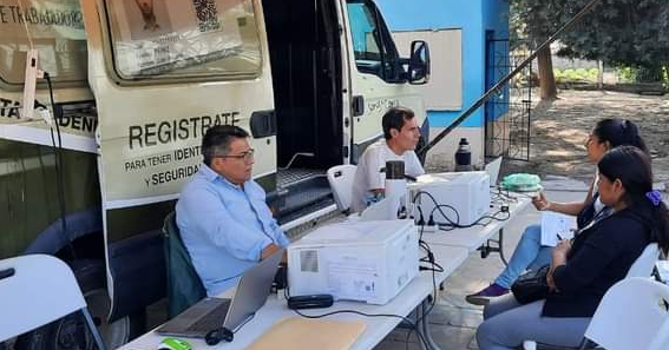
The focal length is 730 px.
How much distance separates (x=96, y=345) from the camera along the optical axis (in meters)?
3.17

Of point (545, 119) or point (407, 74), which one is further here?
point (545, 119)

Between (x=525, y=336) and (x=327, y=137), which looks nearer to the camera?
(x=525, y=336)

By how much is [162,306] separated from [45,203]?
58.5 inches

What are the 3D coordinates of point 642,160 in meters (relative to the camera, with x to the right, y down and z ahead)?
(1.16, -0.05, 2.69)

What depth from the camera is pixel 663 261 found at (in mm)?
3727

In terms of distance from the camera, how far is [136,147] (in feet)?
10.5

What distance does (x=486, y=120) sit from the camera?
10.1 metres

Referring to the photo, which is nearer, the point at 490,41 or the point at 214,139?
the point at 214,139

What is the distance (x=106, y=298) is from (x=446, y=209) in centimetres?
163

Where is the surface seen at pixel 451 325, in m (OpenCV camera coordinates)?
(0.68, 0.88, 4.18)

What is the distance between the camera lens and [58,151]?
2.92 meters

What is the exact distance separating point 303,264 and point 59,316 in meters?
0.96

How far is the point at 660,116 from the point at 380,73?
1062cm

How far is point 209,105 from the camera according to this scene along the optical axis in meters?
3.66

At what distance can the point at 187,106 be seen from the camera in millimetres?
3505

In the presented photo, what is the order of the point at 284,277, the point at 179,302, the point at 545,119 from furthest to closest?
1. the point at 545,119
2. the point at 179,302
3. the point at 284,277

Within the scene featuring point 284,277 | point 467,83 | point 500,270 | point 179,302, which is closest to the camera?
point 284,277

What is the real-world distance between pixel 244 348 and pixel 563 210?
95.6 inches

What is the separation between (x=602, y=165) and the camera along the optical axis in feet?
8.96

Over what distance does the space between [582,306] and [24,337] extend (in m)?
2.17

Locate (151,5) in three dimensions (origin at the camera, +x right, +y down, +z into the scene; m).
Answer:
(-0.83, -0.78, 3.36)

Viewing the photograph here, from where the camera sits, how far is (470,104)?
9.64 metres
